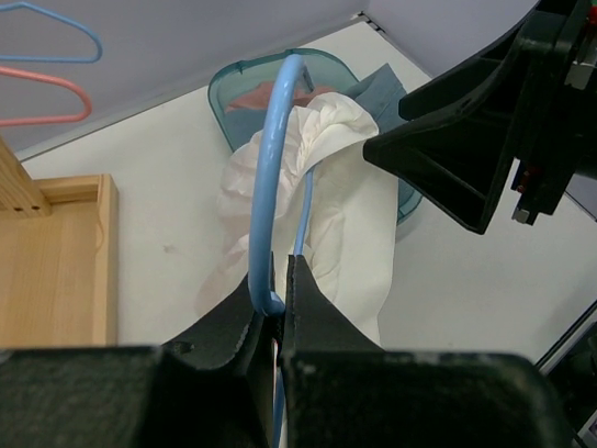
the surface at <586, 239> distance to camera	28.6 in.
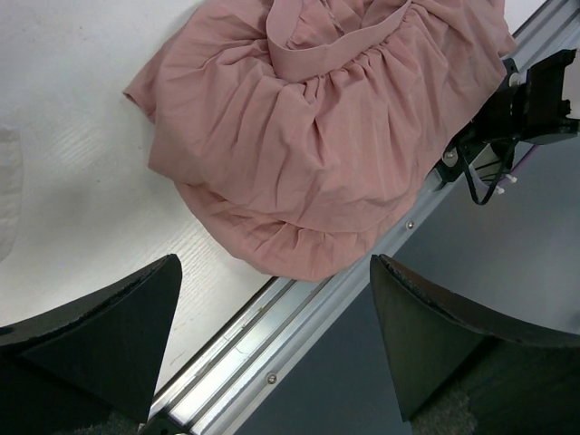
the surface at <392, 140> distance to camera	13.2 in.
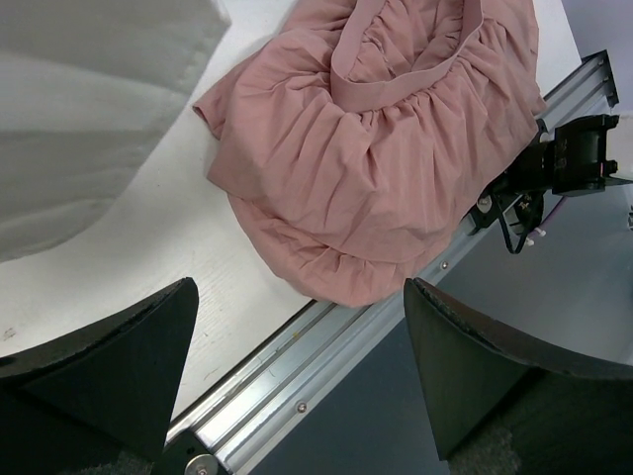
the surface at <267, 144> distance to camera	12.4 in.
